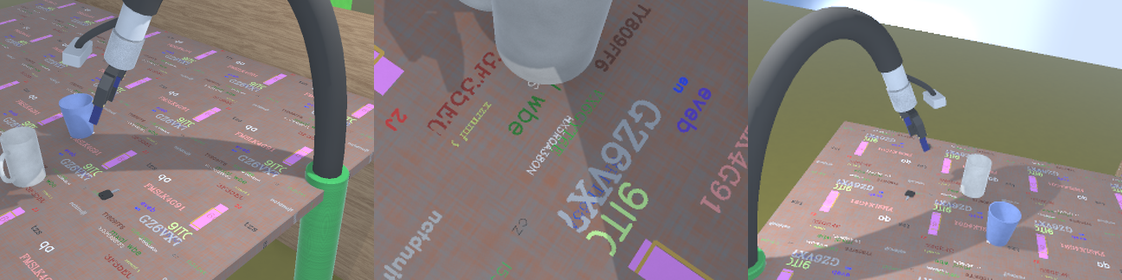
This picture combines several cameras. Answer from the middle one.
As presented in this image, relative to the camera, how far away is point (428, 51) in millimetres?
325

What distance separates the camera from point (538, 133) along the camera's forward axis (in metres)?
0.31

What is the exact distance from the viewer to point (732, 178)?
0.32 metres

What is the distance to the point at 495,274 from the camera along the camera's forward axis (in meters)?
0.28

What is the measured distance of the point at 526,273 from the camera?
0.28m

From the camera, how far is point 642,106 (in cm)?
32.7

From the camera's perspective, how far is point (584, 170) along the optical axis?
0.31 metres

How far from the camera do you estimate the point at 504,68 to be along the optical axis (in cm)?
32.6
